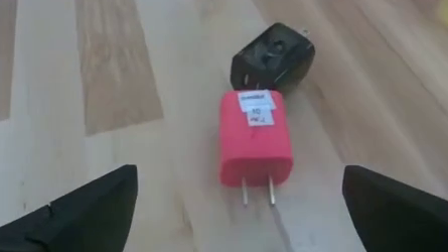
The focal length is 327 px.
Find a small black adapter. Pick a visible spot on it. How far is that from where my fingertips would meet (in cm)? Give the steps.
Where the fingertips would meet: pixel (242, 176), depth ~ 10.9 cm
Small black adapter: pixel (273, 56), depth ~ 17.9 cm
Forward = object depth - fingertip depth = 17.9 - 10.9 = 7.0 cm
Right of the fingertips ~ 2.4 cm
Down from the fingertips ~ -5.4 cm
Distance = sqrt(forward**2 + right**2 + down**2) = sqrt(7.0**2 + 2.4**2 + (-5.4)**2) = 9.2 cm
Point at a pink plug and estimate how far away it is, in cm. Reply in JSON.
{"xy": [255, 137], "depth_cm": 14.9}
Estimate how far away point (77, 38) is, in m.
0.233
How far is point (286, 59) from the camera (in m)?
0.179
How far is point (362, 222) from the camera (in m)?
0.095
